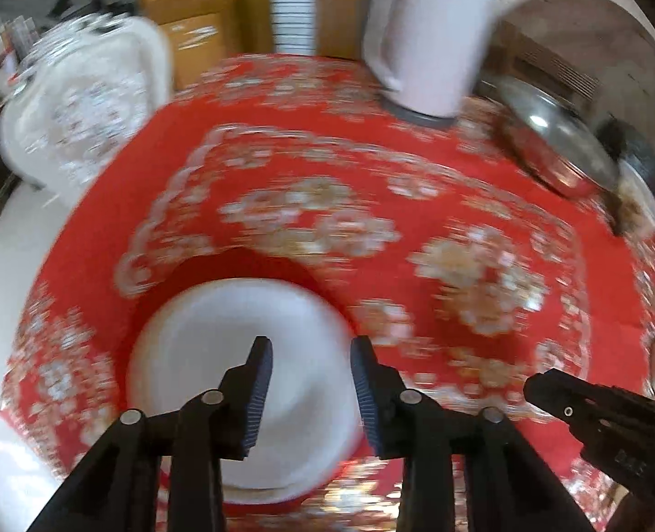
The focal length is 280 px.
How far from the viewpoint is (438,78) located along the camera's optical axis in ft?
0.989

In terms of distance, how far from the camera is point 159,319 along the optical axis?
0.540 feet

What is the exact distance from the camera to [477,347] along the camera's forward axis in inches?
9.01

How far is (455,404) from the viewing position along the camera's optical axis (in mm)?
206

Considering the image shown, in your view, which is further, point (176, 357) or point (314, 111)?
point (314, 111)

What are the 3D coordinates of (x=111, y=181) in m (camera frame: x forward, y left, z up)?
(0.309, 0.312, 0.126)

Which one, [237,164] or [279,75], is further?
[279,75]

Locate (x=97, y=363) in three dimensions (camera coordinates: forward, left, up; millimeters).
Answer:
(201, 231, -99)

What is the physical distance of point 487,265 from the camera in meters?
0.268

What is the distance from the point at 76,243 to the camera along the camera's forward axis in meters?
0.262

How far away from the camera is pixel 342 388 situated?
0.152 meters

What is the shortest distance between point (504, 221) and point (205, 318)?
33.5 centimetres

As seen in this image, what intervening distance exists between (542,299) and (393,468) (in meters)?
0.240

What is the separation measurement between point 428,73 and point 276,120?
0.738 feet

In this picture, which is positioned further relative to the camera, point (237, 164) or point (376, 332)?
point (237, 164)

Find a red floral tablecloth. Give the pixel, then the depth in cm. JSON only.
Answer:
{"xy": [416, 191], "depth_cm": 30.5}

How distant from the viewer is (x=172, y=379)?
0.149 meters

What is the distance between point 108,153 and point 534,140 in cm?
91.1
